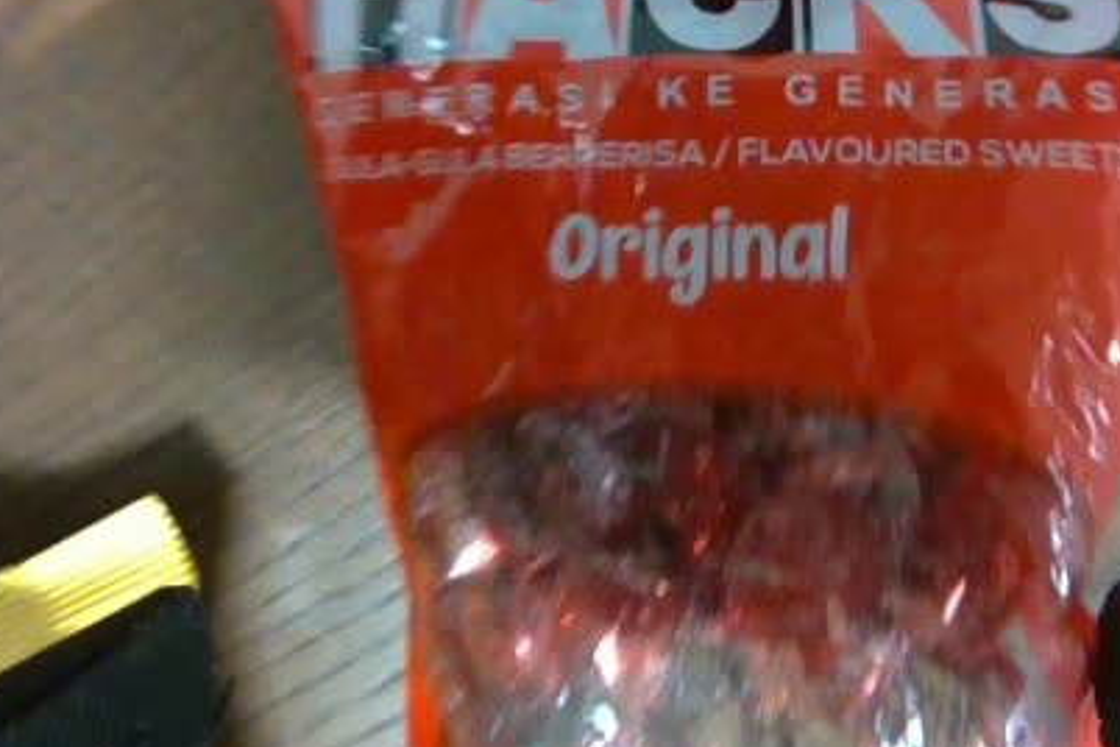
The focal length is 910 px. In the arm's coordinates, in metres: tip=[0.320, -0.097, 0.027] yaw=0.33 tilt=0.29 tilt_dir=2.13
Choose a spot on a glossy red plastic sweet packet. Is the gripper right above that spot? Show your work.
Glossy red plastic sweet packet: at (764, 90)
Spot straight below the gripper: (639, 657)
Offset right in the image: about 0.011 m
Offset up in the image: about 0.057 m
Image right, in the arm's axes = (cos(yaw), sin(yaw)) = (cos(0.33), sin(0.33)) = (0.946, 0.324)
Image up, in the arm's axes = (-sin(yaw), cos(yaw)) = (-0.324, 0.946)
Move = offset right * image right + offset up * image up = 0.011 * (0.946, 0.324) + 0.057 * (-0.324, 0.946) = (-0.008, 0.057) m
Goal = tip + move = (0.320, -0.097) + (-0.008, 0.057) = (0.312, -0.040) m
Distance to move = sqrt((-0.008)^2 + 0.057^2) = 0.058 m
Lined up (within 0.02 m)? 0.058 >= 0.02, so no
